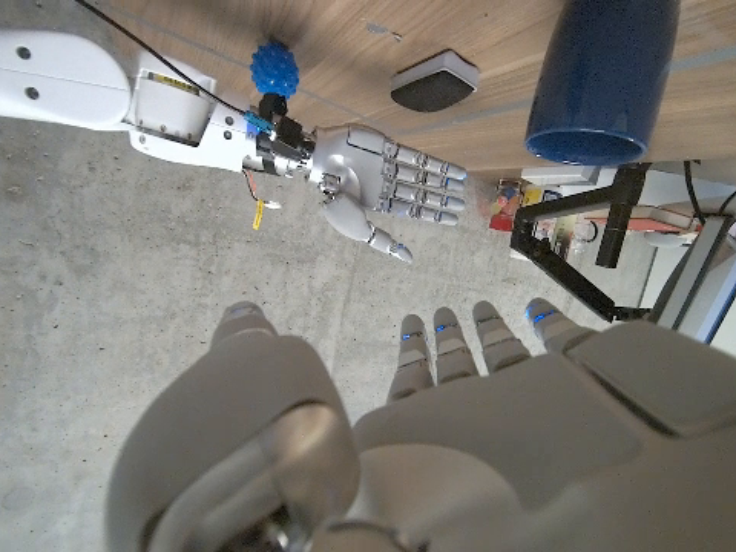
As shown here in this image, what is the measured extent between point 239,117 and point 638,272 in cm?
227.4

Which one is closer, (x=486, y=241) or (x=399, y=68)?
(x=399, y=68)

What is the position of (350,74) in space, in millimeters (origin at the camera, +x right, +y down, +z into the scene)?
(-24, -259, 492)

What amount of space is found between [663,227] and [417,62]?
104.4 cm

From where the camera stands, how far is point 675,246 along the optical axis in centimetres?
176.2

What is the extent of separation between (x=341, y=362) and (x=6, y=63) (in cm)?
84.8

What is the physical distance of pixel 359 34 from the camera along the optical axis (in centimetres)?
38.5

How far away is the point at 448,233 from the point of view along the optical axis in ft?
3.68

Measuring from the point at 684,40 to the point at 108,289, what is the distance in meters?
0.91

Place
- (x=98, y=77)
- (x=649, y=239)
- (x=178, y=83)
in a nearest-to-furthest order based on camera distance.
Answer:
(x=98, y=77) → (x=178, y=83) → (x=649, y=239)

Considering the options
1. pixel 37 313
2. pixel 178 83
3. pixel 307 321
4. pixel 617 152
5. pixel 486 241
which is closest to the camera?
pixel 617 152

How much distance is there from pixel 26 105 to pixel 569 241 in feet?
4.18

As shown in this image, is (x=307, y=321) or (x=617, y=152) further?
(x=307, y=321)

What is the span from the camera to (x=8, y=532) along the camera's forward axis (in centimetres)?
68.2

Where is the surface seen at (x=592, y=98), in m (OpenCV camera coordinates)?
(0.145, -0.104, 0.219)

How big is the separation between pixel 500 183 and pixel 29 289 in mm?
1146

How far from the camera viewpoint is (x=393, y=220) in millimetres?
1005

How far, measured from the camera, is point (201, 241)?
2.535 feet

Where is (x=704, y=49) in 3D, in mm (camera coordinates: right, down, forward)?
(278, -171, 279)

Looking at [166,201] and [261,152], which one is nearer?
[261,152]

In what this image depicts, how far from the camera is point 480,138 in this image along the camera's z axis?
2.007 feet

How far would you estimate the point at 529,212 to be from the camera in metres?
0.79

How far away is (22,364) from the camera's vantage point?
0.65 metres
